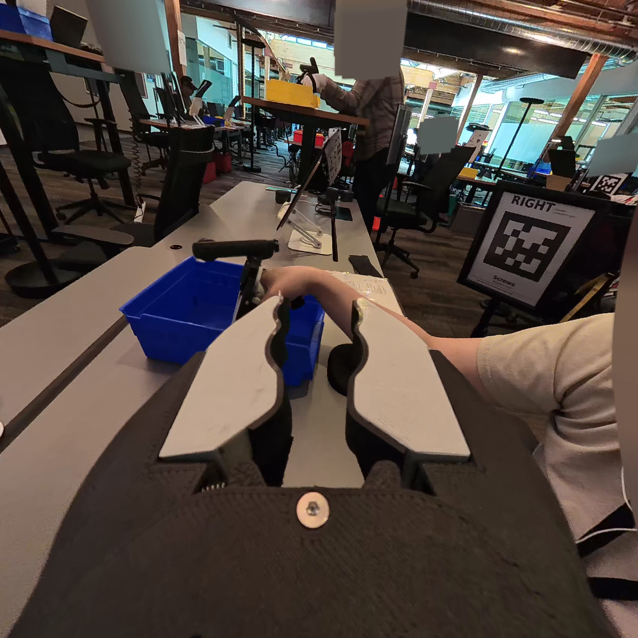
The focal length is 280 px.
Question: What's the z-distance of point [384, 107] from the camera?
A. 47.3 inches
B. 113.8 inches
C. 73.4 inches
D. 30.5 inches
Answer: C.

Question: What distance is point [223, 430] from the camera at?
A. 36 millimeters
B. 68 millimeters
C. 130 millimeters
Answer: B.

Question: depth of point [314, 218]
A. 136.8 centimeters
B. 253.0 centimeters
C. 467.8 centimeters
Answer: A.

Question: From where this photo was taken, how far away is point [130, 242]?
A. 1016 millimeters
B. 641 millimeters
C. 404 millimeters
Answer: A.

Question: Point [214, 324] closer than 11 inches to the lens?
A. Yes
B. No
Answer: B.

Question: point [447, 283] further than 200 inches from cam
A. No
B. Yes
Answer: A.

